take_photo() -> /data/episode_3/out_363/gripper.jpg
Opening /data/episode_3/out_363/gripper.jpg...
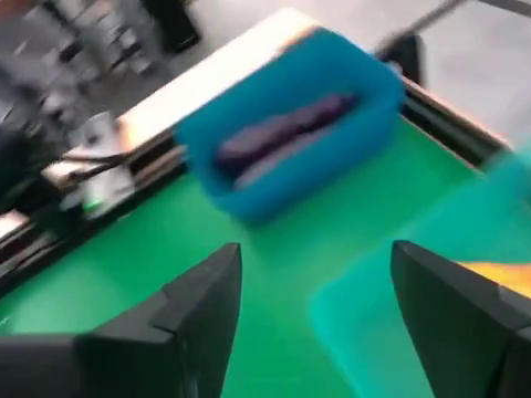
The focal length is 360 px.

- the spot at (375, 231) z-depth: 30.3 centimeters
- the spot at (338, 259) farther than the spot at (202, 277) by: 21.9 centimeters
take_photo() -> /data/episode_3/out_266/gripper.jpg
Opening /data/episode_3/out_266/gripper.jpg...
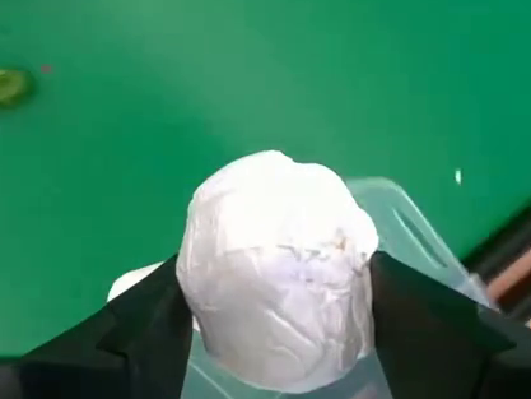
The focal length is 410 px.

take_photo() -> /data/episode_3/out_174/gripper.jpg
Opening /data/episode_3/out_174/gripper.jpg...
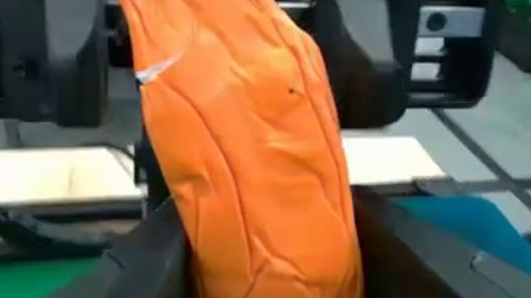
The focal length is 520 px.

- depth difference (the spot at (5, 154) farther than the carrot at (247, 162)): 55.1 centimeters
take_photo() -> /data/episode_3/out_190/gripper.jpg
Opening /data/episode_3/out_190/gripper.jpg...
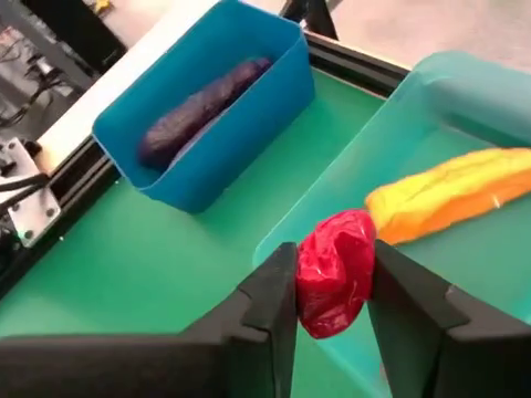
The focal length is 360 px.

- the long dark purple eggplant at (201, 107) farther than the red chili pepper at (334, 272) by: 25.5 centimeters
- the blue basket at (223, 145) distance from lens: 30.9 centimeters
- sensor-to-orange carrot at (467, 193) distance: 22.7 centimeters
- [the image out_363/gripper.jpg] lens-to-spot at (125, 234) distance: 42.0 centimeters
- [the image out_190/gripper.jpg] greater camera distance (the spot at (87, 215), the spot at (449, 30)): the spot at (449, 30)
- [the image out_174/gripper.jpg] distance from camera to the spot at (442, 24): 16.7 centimeters
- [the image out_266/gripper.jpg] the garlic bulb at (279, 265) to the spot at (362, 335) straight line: 2.6 centimeters
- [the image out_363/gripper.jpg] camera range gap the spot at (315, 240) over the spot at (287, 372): 5.2 centimeters
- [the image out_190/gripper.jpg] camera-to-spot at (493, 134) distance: 24.4 centimeters
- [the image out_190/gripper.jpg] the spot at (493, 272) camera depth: 21.2 centimeters
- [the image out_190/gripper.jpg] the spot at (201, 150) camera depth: 29.9 centimeters
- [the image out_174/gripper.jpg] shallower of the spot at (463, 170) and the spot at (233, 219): the spot at (233, 219)
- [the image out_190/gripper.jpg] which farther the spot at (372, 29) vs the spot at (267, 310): the spot at (372, 29)
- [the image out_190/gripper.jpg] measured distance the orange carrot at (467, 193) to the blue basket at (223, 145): 19.2 centimeters
